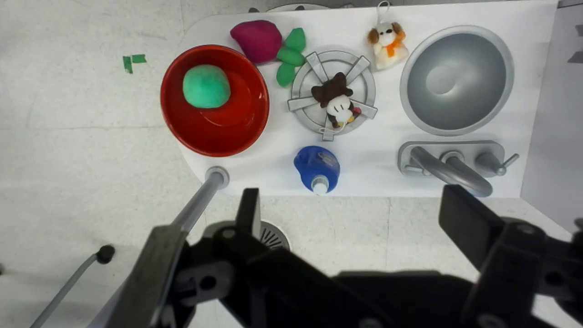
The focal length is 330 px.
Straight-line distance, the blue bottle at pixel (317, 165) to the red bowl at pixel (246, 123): 138 mm.
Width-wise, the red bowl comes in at 164 mm.
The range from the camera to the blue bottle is 499 mm.
